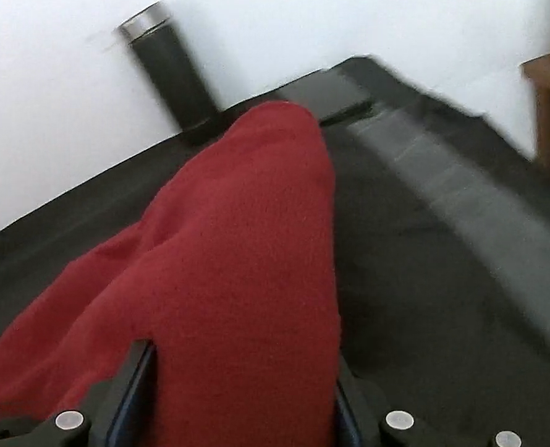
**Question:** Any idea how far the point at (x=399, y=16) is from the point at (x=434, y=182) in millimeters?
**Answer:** 392 millimeters.

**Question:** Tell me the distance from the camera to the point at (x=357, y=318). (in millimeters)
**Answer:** 187 millimeters.

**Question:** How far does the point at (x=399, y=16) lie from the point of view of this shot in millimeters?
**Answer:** 498 millimeters.

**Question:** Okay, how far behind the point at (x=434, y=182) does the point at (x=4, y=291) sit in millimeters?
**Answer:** 141 millimeters.

